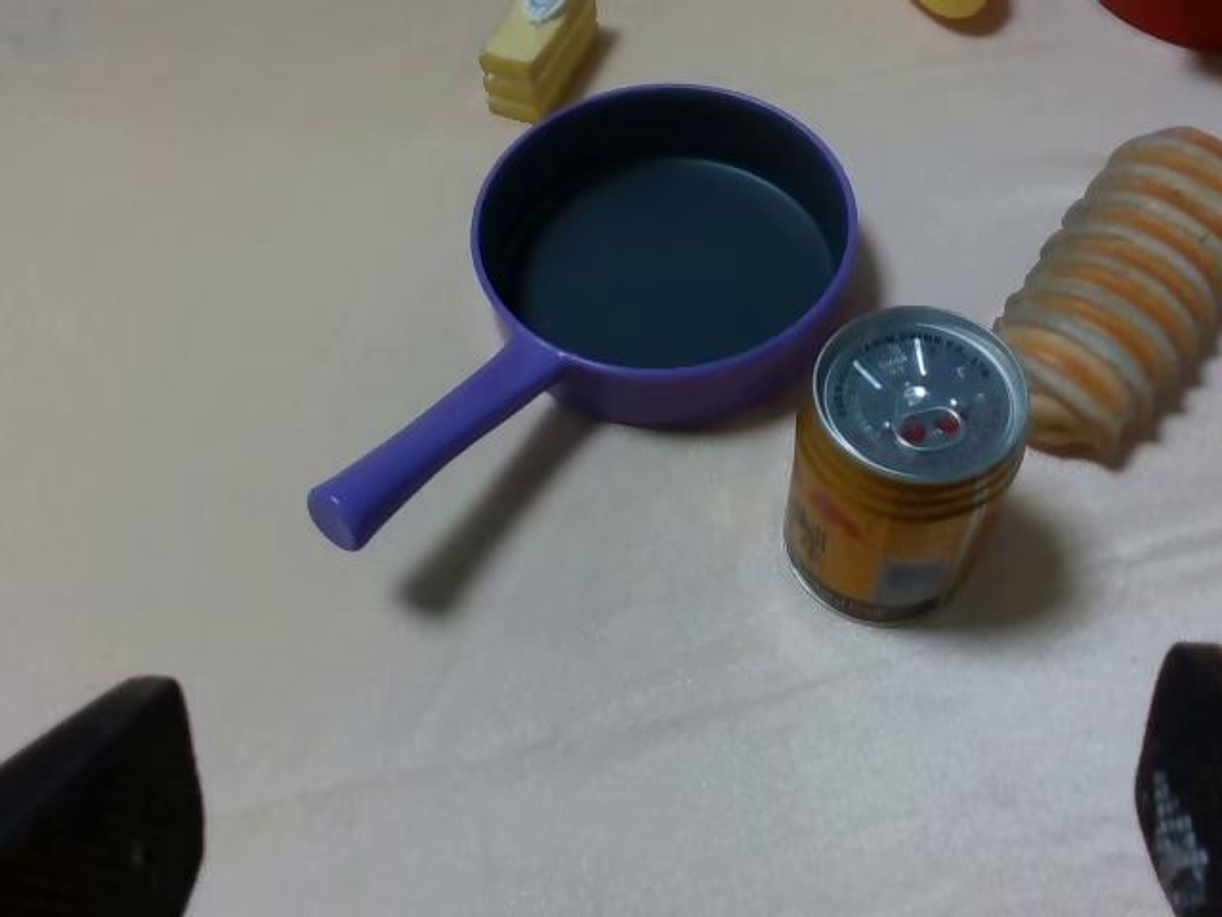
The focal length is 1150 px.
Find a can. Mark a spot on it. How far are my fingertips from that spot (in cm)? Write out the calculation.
Where the fingertips would meet: at (653, 747), depth ≈ 12.4 cm
Can: at (913, 411), depth ≈ 32.8 cm
Forward = object depth - fingertip depth = 32.8 - 12.4 = 20.4 cm
Right of the fingertips ≈ 7.9 cm
Down from the fingertips ≈ -4.5 cm
Straight-line distance = √(forward² + right² + down²) = √(20.4² + 7.9² + (-4.5)²) = 22.3 cm
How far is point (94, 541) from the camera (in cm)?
41.9
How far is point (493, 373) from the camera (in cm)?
40.4
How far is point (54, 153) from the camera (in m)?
0.52
